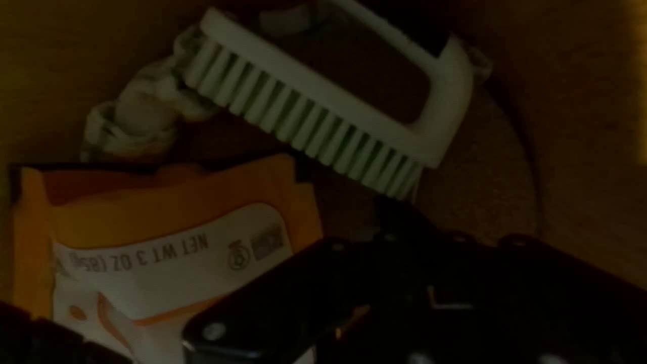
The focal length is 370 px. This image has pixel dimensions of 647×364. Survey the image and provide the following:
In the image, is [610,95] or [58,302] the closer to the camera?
[610,95]

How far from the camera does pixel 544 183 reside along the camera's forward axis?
0.16 m

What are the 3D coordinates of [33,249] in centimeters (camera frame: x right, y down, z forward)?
(-11.3, 2.6, 14.3)

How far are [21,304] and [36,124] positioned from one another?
2.87 inches

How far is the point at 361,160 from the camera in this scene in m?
0.14

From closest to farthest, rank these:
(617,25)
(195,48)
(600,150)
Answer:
1. (617,25)
2. (600,150)
3. (195,48)

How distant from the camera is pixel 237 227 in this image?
0.454 ft

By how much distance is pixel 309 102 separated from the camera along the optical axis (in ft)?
0.44

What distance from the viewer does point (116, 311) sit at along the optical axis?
0.446 feet

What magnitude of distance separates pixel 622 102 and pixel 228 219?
0.437 feet

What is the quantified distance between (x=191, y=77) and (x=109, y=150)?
0.188 ft

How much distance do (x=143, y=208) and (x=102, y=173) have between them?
0.119 feet

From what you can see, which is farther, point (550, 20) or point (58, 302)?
point (58, 302)

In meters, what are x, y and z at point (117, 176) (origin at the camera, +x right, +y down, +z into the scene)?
(-0.086, -0.003, 0.153)

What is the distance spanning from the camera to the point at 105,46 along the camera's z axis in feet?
0.48

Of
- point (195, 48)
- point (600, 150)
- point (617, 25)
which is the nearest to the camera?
point (617, 25)

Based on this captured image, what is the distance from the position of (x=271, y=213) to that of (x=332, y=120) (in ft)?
0.14

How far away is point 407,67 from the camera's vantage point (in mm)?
160

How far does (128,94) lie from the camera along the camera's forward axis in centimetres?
15.4

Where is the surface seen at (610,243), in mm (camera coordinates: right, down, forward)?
(102, 22, 134)

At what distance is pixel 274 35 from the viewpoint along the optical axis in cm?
16.8

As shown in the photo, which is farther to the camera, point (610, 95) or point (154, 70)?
point (154, 70)

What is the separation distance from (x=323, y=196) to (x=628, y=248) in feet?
0.38
